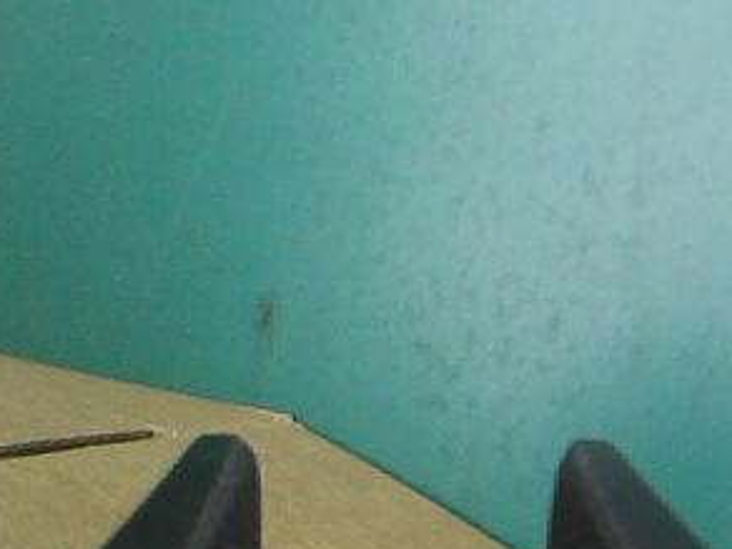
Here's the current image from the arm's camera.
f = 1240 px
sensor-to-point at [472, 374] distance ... 11.0in
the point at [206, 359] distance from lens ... 11.7in
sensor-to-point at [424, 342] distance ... 11.1in
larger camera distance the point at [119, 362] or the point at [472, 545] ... The point at [119, 362]
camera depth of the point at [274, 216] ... 11.6in
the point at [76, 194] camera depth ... 12.2in
